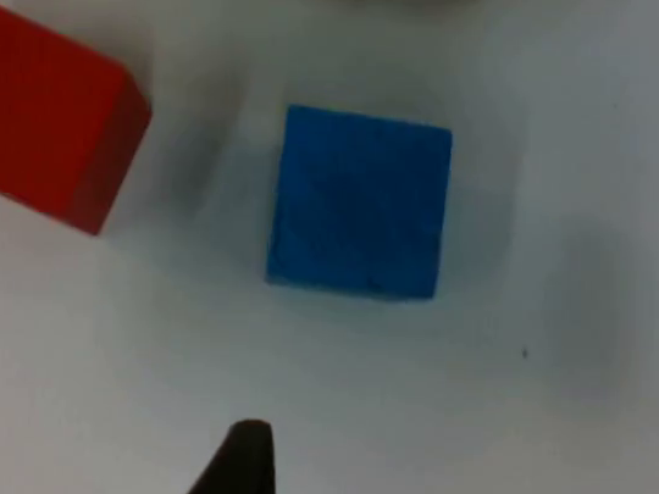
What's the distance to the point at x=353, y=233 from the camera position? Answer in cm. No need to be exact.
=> I'd say 21 cm.
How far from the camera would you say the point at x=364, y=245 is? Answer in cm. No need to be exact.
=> Somewhere near 21 cm.
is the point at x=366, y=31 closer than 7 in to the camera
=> nope
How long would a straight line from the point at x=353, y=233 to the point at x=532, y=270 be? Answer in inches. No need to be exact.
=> About 3 in apart.
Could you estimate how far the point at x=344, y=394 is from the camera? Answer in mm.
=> The point at x=344, y=394 sits about 258 mm away.
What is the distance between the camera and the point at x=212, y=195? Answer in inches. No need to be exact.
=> It's roughly 10 in from the lens.
